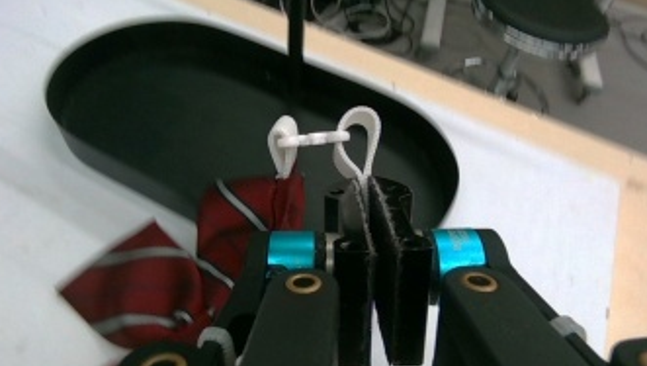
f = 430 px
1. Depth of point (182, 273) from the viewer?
23.1 cm.
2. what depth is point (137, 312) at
21.5 cm.
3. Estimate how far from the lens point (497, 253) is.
8.3 cm.
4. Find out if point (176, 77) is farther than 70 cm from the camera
No.
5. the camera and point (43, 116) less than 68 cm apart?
Yes.
